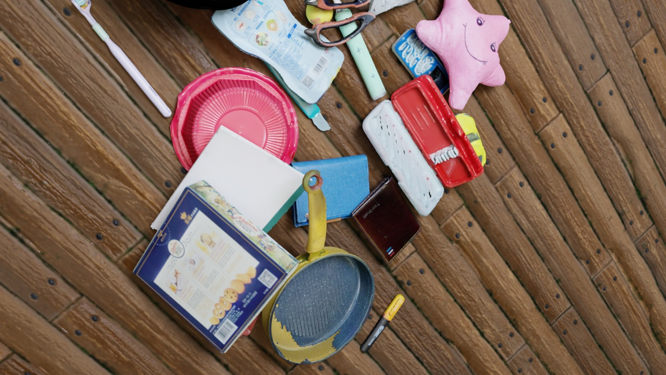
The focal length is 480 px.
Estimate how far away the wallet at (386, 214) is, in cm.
80.3
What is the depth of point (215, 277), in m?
0.65
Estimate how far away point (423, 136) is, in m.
0.75
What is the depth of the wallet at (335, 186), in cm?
77.0
